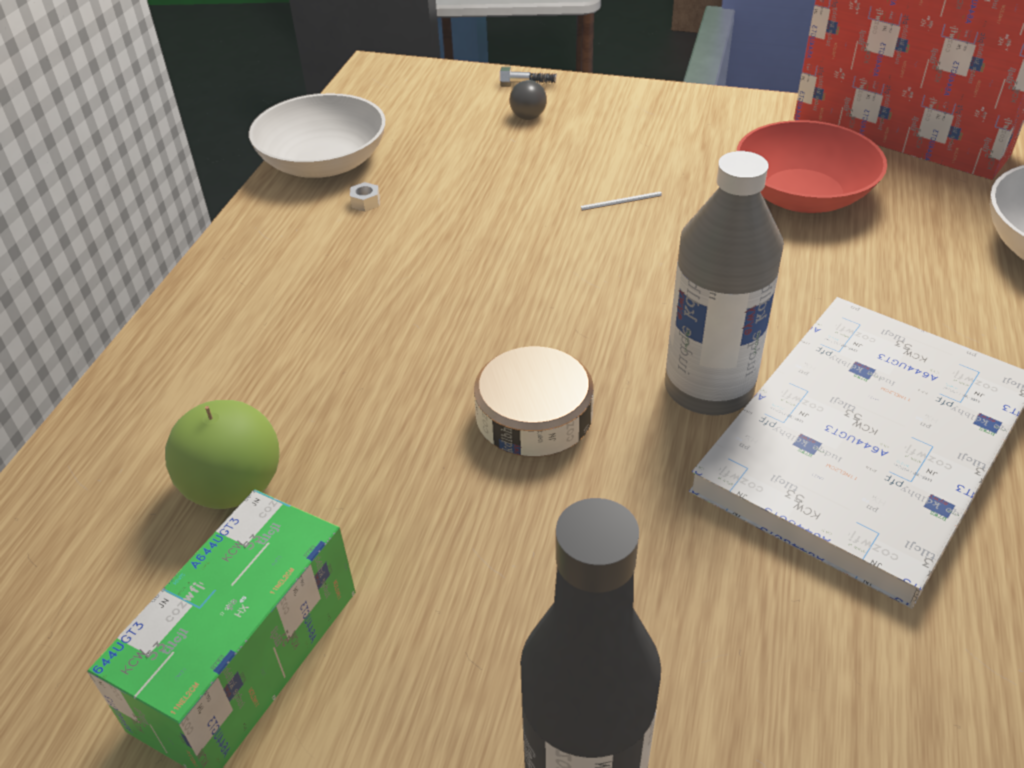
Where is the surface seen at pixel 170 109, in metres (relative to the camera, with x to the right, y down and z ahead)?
(-0.450, -0.362, 1.288)

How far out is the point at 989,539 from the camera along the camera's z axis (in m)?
0.625

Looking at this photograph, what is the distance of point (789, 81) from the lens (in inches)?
100.30

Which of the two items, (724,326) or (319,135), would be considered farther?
(319,135)

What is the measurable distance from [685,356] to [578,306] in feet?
0.471

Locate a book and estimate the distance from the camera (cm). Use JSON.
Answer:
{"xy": [866, 447], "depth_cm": 65.6}

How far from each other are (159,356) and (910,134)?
721 millimetres

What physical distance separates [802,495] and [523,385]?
0.202m

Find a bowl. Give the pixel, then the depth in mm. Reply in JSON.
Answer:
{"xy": [815, 164], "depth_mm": 936}

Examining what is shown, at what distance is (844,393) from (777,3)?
2.016 meters

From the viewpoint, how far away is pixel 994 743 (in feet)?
1.732

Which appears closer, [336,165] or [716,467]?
[716,467]

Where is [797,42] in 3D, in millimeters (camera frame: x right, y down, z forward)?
(723, -865, 2474)

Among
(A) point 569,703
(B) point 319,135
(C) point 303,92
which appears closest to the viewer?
(A) point 569,703

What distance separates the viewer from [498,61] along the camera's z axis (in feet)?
10.193

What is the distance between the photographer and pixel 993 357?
0.747 m

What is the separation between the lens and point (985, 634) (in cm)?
57.6

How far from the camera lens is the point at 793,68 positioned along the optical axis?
252.2 centimetres

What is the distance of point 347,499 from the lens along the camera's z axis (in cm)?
66.4
